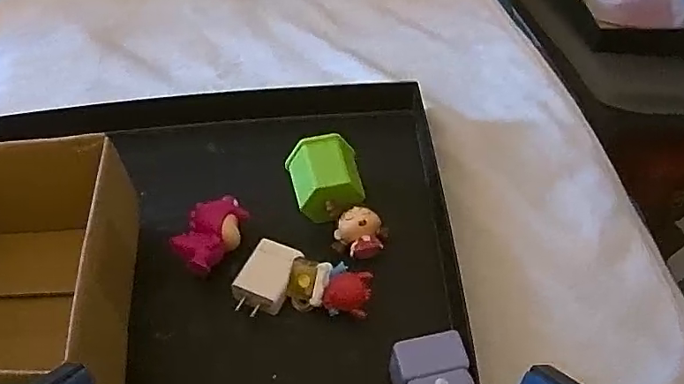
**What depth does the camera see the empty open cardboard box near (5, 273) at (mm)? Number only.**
482

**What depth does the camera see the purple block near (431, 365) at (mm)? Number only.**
380

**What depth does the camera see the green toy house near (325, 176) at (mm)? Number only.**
485

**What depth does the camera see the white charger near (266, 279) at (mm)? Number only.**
457

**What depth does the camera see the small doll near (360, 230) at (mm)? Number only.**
474

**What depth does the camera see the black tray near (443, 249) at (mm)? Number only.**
471

